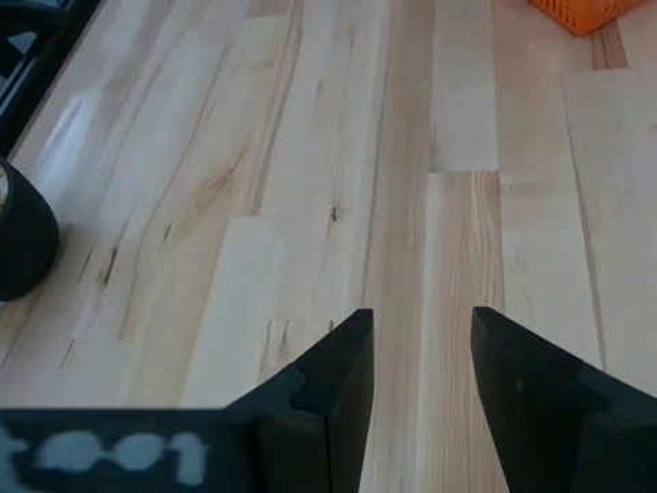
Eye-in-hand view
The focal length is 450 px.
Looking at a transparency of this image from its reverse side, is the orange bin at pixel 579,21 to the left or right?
Left.
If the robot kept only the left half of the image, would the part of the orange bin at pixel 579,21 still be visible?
No.
